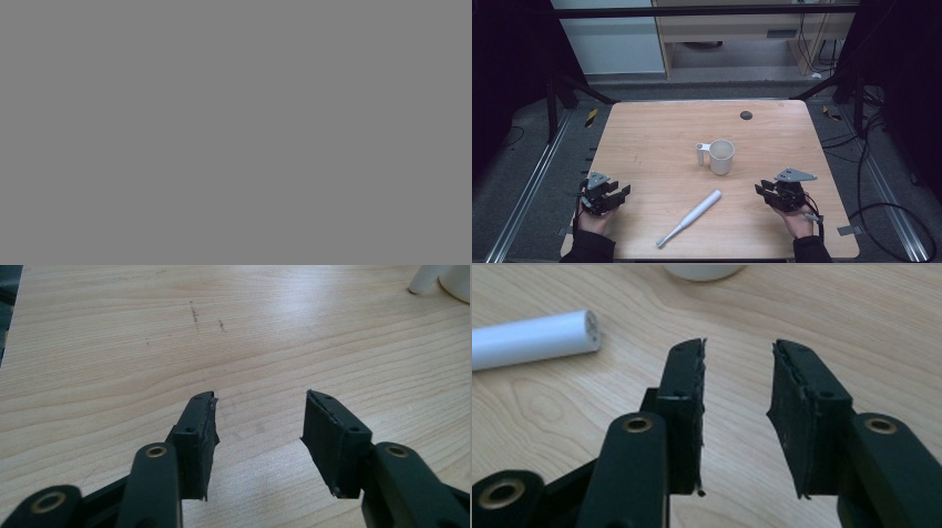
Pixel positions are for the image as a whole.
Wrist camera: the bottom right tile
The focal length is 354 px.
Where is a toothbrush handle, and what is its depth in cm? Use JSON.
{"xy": [487, 347], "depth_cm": 20.2}
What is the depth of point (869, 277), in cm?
22.2
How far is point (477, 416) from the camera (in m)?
0.20
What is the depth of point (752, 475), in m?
0.16
